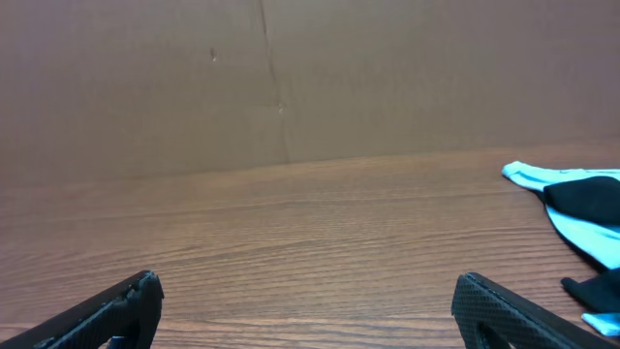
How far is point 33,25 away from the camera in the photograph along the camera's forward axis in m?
0.552

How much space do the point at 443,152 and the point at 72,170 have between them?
2.570 ft

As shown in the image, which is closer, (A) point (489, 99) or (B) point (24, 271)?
(B) point (24, 271)

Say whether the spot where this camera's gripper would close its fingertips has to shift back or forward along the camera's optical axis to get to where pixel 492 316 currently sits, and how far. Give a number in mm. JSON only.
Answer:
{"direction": "back", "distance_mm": 18}

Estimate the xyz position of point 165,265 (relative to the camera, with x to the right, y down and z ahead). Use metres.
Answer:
(-0.184, 0.119, 0.405)

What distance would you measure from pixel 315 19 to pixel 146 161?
0.444m

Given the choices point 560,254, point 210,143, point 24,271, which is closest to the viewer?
point 560,254

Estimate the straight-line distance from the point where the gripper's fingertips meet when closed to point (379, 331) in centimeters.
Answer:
22.5

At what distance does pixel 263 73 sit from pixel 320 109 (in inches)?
4.83

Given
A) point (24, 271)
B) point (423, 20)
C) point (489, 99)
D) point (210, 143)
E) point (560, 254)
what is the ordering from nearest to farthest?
point (560, 254) → point (24, 271) → point (423, 20) → point (489, 99) → point (210, 143)

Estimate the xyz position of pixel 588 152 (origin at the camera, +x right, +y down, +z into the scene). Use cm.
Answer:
(47.5, -3.5, 52.6)

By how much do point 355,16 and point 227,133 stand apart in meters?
0.316

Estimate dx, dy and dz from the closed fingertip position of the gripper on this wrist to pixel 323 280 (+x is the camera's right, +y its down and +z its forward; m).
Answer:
(0.018, 0.084, 0.252)

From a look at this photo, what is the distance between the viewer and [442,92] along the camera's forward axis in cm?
56.3

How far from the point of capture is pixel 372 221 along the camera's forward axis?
0.434 m

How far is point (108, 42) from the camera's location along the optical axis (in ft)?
1.831

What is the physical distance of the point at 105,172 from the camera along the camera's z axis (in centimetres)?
68.0

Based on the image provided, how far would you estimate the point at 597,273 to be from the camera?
1.001 feet

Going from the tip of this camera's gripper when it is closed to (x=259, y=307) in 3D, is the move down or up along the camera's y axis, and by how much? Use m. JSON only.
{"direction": "down", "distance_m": 0.104}

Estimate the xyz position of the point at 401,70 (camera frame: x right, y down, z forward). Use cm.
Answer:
(16.6, -18.1, 55.1)

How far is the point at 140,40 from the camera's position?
55.3 cm

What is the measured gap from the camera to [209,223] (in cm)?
48.3

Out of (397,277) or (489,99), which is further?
(489,99)

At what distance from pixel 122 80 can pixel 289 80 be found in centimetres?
31.6

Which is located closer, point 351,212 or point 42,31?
point 351,212

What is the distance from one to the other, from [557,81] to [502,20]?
0.152 meters

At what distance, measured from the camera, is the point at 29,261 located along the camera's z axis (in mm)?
452
